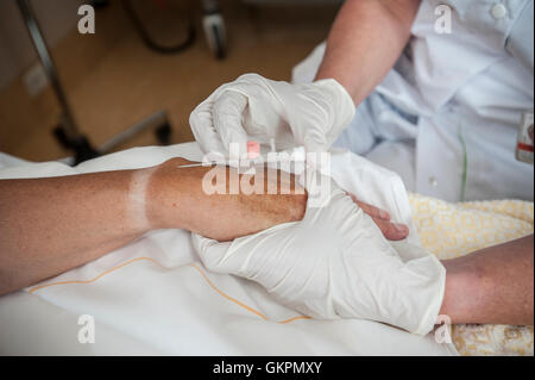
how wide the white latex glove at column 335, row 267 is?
~0.095 meters
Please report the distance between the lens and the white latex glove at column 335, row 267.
~0.499 meters
